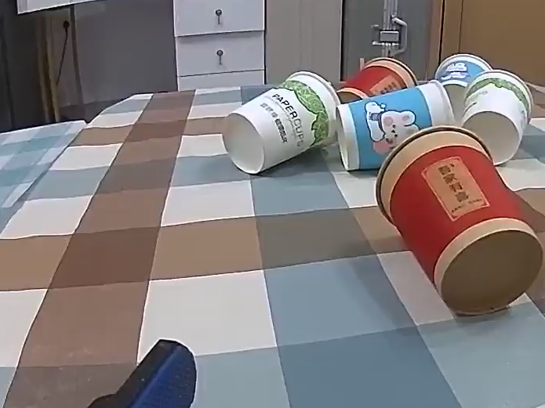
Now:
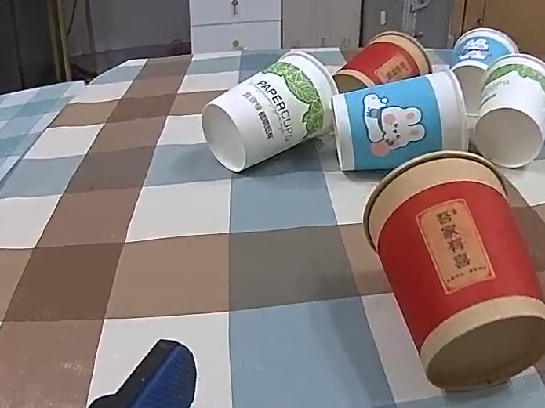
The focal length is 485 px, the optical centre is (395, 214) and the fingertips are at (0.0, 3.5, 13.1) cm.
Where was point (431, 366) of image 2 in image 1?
[444, 283]
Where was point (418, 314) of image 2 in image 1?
[429, 247]
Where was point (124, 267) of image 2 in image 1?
[162, 244]
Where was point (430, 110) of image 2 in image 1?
[422, 113]
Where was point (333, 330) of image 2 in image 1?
[356, 278]
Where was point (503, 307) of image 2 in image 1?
[499, 224]
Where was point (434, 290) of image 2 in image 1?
[441, 221]
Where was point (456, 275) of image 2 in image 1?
[459, 206]
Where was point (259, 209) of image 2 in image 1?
[279, 199]
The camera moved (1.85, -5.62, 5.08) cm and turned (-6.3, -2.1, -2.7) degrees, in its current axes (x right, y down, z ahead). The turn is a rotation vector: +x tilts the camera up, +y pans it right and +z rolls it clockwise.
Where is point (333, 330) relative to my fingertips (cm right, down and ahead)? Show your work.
Same point in image 1: (356, 278)
Lens distortion: small
Without the rotation = (356, 278) rotated by (6.3, 2.1, 2.7) degrees = (372, 223)
Shift in y = 223 - 330 = -107 px
Pixels from centre = 223 - 214 = 9 px
Depth = (focal length * move down - pixels from centre * move ahead) / shift = (485 * (-5.62) - 9 * 5.08) / (-107) = (-2725.7 - 45.72) / (-107) = -2771.42 / (-107) = 25.9 cm
Right of the camera ~ -3.4 cm
Down from the camera ~ 6.4 cm
Offset = (right, down, depth) - fingertips = (-3.4, 6.4, 25.9) - (0.0, 3.5, 13.1) = (-3.4, 2.9, 12.8) cm
Between the fingers? no
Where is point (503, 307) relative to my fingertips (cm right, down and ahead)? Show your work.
Same point in image 1: (499, 224)
Lens distortion: small
Without the rotation = (499, 224) rotated by (6.3, 2.1, 2.7) degrees = (519, 176)
Shift in y = 176 - 307 = -131 px
Pixels from centre = 176 - 214 = -38 px
Depth = (focal length * move down - pixels from centre * move ahead) / shift = (485 * (-5.62) - (-38) * 5.08) / (-131) = (-2725.7 - (-193.04)) / (-131) = -2532.66 / (-131) = 19.3 cm
Right of the camera ~ 4.5 cm
Down from the camera ~ 3.8 cm
Offset = (right, down, depth) - fingertips = (4.5, 3.8, 19.3) - (0.0, 3.5, 13.1) = (4.5, 0.3, 6.2) cm
Between the fingers? no
